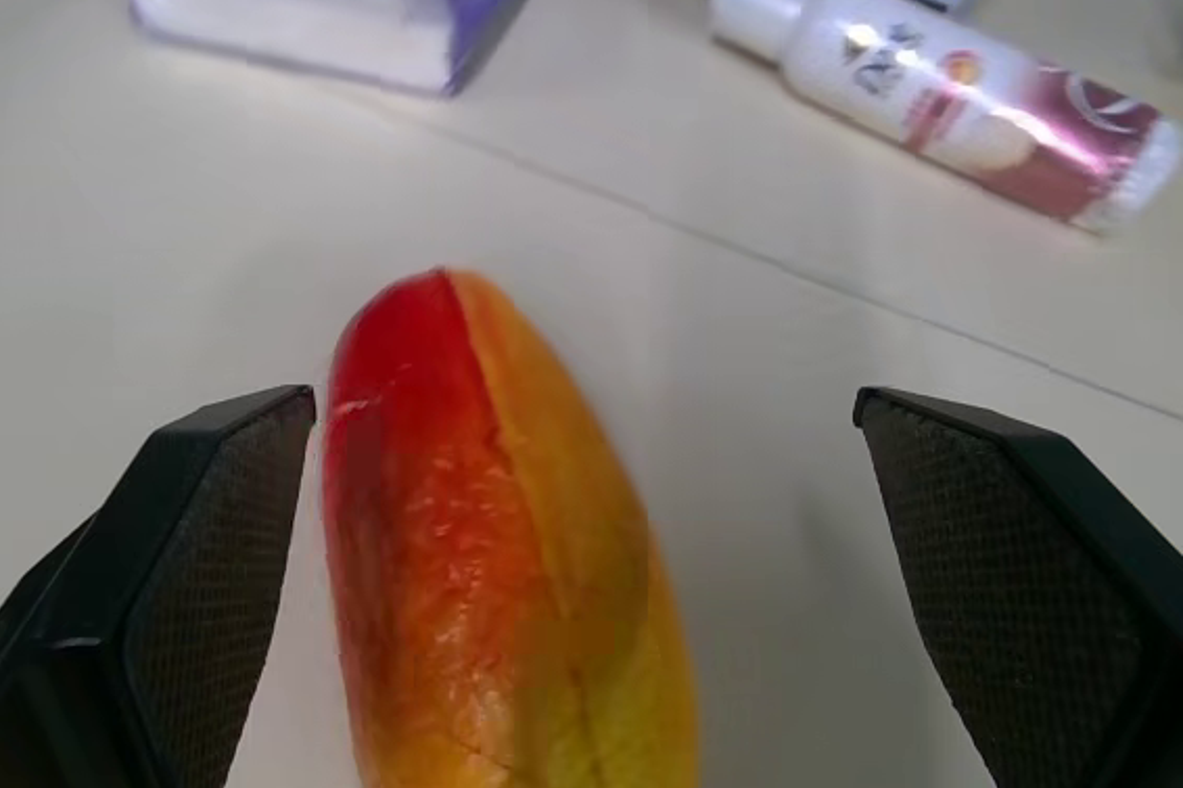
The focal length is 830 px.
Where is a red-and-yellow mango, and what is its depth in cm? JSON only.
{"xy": [504, 584], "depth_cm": 10.4}
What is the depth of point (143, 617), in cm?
6.0
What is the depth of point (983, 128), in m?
0.245
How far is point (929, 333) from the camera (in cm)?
21.8
